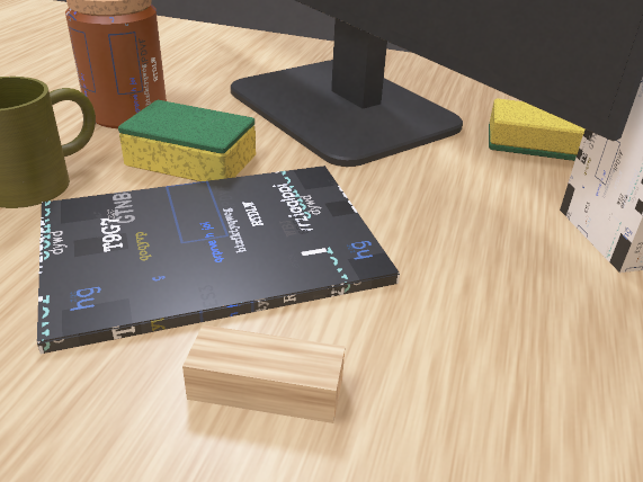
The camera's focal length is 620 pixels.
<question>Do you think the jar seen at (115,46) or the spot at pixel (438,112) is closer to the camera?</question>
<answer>the jar seen at (115,46)</answer>
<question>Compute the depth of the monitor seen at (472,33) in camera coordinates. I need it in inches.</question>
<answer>~19.0 in</answer>
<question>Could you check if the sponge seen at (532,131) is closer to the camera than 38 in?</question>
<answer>yes</answer>
